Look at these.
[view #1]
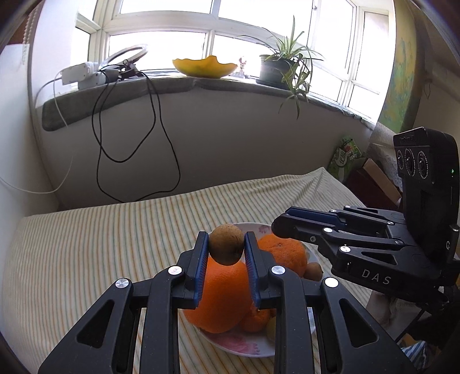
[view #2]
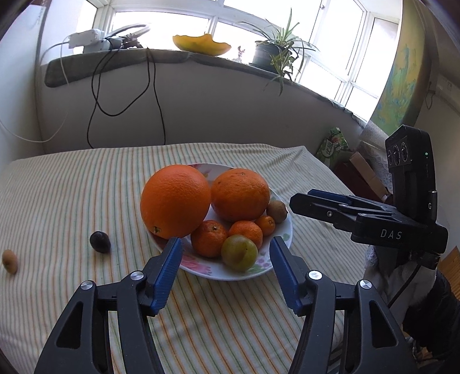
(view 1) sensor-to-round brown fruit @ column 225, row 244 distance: 11 centimeters.
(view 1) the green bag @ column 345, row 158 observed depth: 72 centimeters.
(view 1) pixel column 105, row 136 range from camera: 34 centimeters.
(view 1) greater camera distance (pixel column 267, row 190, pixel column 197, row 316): Pixel column 267, row 190.
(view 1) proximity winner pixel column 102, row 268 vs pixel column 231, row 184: Pixel column 102, row 268.
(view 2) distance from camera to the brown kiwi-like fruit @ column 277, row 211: 21 centimeters.
